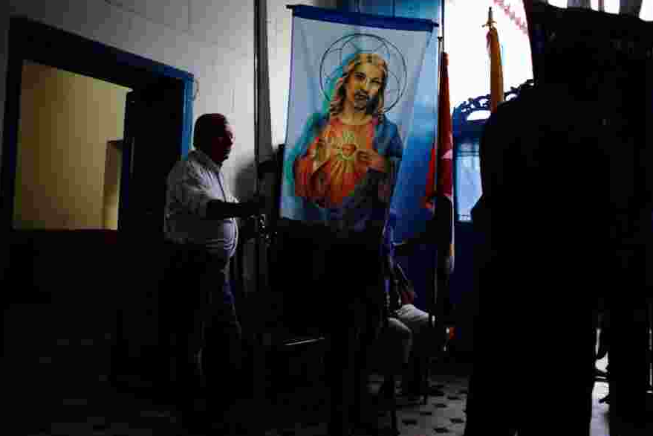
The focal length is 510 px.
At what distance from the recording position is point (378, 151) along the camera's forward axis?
6.58 ft

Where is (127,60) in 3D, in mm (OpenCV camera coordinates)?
(-1112, -880, 2877)

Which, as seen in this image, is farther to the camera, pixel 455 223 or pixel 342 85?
pixel 455 223

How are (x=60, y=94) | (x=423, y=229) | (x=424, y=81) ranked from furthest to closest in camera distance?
(x=60, y=94), (x=423, y=229), (x=424, y=81)

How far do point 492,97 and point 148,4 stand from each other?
7.80 feet

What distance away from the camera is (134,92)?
347 cm

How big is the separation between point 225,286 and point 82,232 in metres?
4.10

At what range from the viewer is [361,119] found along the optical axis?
6.66 ft

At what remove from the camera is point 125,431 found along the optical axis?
2552mm

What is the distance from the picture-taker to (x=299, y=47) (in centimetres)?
204

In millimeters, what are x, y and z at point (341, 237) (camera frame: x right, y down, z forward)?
(60, 77, 2014)

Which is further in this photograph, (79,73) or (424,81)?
(79,73)

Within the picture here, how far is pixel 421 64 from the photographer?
6.89 feet

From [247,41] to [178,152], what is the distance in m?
1.00

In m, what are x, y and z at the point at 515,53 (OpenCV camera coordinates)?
(1.61, -1.39, 4.25)

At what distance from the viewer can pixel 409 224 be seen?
8.64 ft

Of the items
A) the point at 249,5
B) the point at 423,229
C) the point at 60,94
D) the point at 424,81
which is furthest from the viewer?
the point at 60,94

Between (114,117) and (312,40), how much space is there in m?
5.72

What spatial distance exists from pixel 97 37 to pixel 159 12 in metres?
0.48

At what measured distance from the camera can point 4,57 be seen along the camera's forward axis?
2376 mm

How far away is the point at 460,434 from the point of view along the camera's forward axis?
2.55m

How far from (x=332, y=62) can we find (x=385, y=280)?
3.29 ft

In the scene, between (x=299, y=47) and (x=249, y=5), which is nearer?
(x=299, y=47)
